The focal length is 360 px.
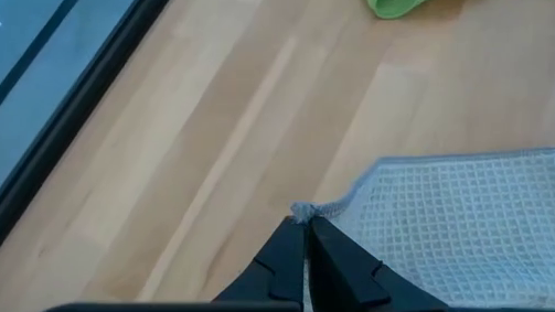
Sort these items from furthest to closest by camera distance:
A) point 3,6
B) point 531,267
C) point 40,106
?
point 3,6, point 40,106, point 531,267

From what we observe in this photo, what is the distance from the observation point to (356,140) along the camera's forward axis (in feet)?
1.014

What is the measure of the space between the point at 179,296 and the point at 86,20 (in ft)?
5.507

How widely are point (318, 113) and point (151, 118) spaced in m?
0.160

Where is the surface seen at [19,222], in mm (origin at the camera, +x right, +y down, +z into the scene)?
(-242, 62, 326)

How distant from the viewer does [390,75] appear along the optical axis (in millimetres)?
327

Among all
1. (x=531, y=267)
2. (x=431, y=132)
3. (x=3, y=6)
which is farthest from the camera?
(x=3, y=6)

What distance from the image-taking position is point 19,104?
1.472 metres

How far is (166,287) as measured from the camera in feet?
0.941

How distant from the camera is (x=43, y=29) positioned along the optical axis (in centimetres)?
161.2

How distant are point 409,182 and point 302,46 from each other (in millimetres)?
164

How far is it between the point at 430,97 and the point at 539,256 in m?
0.148

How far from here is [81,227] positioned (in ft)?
1.036

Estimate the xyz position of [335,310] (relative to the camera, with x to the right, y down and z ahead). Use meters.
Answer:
(0.012, 0.031, 0.071)

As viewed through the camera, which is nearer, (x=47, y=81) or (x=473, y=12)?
(x=473, y=12)

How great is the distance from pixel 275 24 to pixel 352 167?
6.64 inches

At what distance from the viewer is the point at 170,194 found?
315 millimetres

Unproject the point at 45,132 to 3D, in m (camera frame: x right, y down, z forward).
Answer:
(-0.221, -0.022, 0.338)

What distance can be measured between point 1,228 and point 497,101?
45.1 cm

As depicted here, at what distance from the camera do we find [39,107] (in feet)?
4.753

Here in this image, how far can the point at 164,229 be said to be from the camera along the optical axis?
0.305 metres

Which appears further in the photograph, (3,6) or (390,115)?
(3,6)
